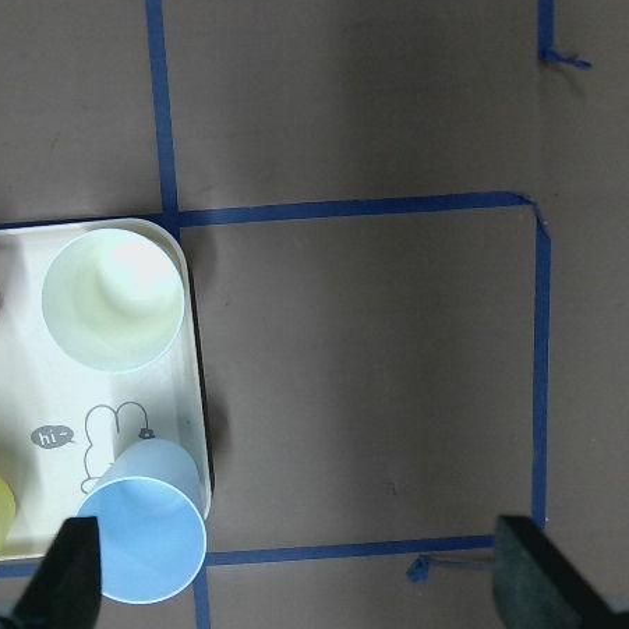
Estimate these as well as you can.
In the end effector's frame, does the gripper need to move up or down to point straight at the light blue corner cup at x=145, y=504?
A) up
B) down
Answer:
B
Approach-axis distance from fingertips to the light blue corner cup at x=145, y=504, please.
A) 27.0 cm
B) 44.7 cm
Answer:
A
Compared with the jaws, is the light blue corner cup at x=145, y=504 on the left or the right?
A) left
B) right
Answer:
A
